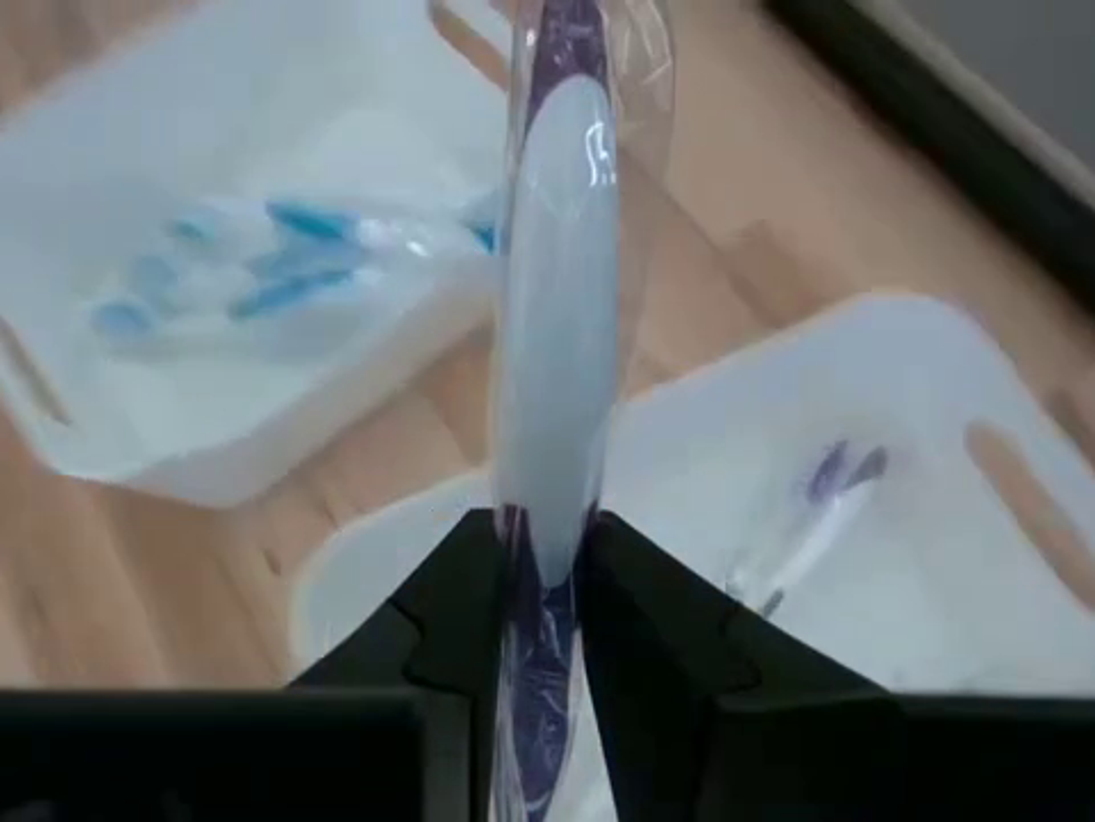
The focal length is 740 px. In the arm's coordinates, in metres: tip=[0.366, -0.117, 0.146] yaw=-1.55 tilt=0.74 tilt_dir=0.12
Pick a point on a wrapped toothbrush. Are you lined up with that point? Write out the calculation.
Wrapped toothbrush: pixel (555, 343)
Where the gripper would land if lowered vertically: (542, 540)
Error right in the image ≈ 0.002 m
Error up in the image ≈ 0.023 m
Image right, in the arm's axes = (cos(yaw), sin(yaw)) = (cos(-1.55), sin(-1.55)) = (0.021, -1.000)
Image up, in the arm's axes = (-sin(yaw), cos(yaw)) = (1.000, 0.021)
Move = error right × image right + error up × image up = 0.002 × (0.021, -1.000) + 0.023 × (1.000, 0.021) = (0.023, -0.002) m
Target = tip + move = (0.366, -0.117) + (0.023, -0.002) = (0.389, -0.119) m
Length of the move = √(0.023² + (-0.002)²) = 0.023 m
Lined up (within 0.02 m)? 0.023 ≥ 0.02, so no
